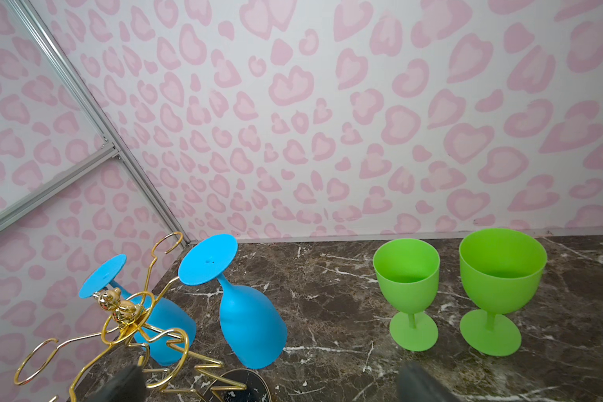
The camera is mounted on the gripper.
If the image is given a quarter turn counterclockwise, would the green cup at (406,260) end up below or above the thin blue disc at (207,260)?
Above.
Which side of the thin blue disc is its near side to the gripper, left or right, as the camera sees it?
Right.
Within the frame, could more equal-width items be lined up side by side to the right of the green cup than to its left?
No.
